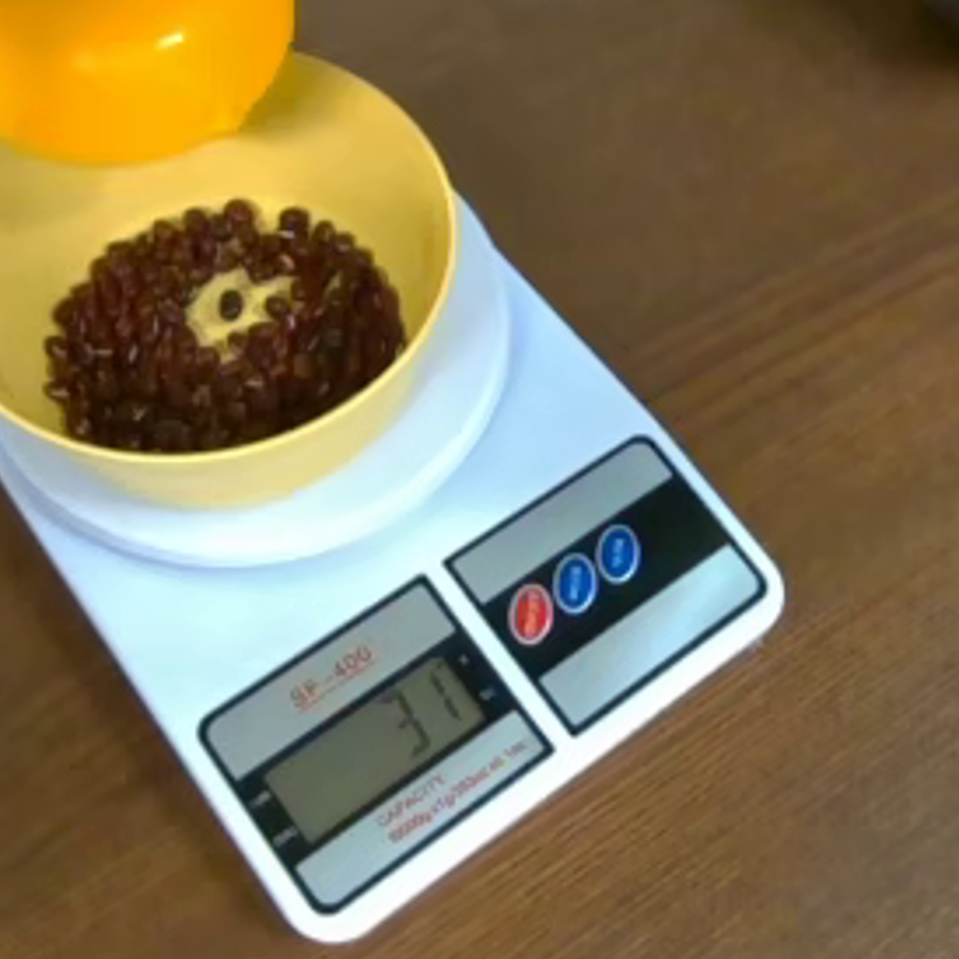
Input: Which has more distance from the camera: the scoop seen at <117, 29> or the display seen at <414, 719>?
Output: display
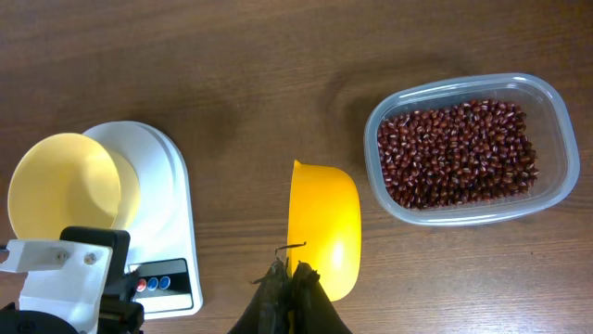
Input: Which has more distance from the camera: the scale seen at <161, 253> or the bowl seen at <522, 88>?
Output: scale
